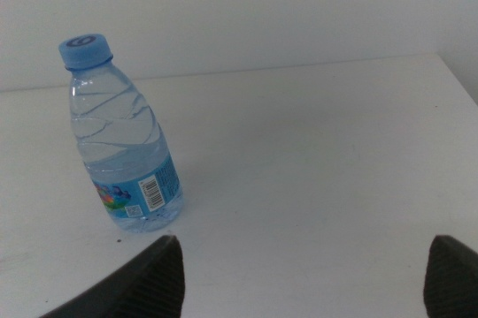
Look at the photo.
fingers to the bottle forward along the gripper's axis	18.6 centimetres
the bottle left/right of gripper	left
